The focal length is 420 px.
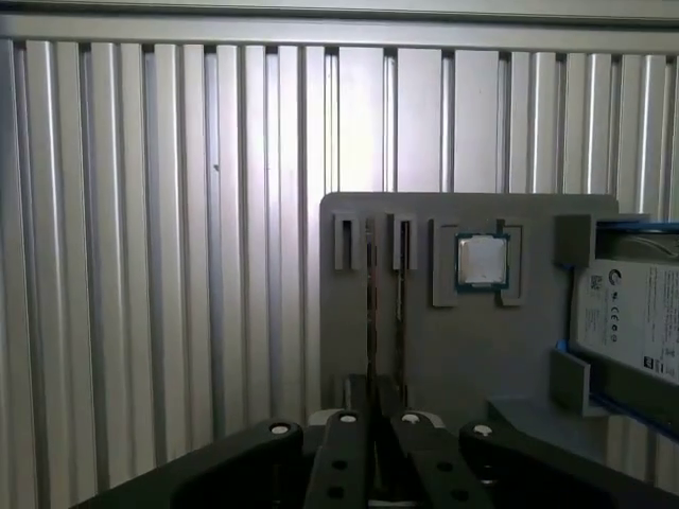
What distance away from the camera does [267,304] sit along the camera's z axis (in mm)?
281

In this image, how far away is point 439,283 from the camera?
0.887 feet

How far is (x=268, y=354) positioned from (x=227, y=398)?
0.041m

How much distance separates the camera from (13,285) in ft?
0.889

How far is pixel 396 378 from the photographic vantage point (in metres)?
0.280

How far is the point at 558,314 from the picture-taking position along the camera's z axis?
11.22 inches

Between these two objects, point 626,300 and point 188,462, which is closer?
point 188,462

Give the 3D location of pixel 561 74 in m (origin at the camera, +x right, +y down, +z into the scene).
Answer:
(0.152, -0.127, 0.284)

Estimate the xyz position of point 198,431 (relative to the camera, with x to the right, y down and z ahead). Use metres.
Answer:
(-0.097, 0.117, 0.285)

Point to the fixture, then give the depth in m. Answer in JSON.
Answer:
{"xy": [467, 351], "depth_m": 0.283}

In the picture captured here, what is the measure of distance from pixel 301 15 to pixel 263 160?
0.098 meters

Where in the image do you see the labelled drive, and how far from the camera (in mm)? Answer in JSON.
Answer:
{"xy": [637, 319], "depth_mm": 224}

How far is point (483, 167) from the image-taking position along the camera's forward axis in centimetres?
28.3

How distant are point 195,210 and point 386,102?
14.5 centimetres

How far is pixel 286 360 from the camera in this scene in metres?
0.284

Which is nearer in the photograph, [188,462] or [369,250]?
[188,462]

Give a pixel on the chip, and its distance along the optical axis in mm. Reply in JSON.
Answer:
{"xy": [483, 260], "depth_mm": 268}

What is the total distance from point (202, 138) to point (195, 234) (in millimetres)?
63

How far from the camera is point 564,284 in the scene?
284mm

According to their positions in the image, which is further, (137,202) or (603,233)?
(137,202)
